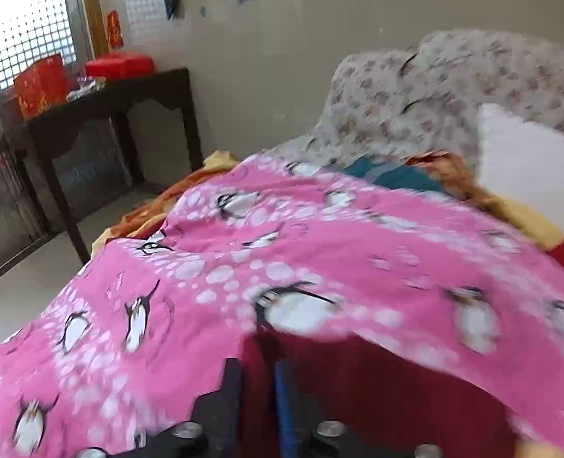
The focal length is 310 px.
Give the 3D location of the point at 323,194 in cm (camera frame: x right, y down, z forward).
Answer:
(4.7, -4.1, 35.9)

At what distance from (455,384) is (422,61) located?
0.71 metres

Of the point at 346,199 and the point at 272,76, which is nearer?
the point at 346,199

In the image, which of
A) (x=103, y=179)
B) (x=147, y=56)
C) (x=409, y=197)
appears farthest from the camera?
(x=103, y=179)

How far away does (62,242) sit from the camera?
1696 millimetres

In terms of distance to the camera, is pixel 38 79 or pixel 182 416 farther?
pixel 38 79

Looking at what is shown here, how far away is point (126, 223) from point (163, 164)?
5.177 ft

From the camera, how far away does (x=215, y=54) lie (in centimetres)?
127.7

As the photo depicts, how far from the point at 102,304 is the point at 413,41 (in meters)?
0.98

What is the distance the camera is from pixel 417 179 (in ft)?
1.57

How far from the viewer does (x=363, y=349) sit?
0.14m

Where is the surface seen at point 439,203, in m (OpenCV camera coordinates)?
(0.173, -0.034, 0.316)

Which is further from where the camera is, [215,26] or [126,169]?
[126,169]

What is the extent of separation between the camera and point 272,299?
0.605 ft

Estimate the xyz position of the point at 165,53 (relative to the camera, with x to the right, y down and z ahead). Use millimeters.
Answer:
(-587, -990, 1444)

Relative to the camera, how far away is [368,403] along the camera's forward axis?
119 millimetres

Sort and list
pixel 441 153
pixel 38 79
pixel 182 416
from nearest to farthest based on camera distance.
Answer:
pixel 182 416 → pixel 441 153 → pixel 38 79

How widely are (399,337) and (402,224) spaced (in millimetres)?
124

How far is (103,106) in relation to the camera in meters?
1.16

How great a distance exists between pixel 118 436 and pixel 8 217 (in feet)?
7.03

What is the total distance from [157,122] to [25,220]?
1.09m

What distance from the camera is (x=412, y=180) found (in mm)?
479

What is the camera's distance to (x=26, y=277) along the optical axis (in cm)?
140.0
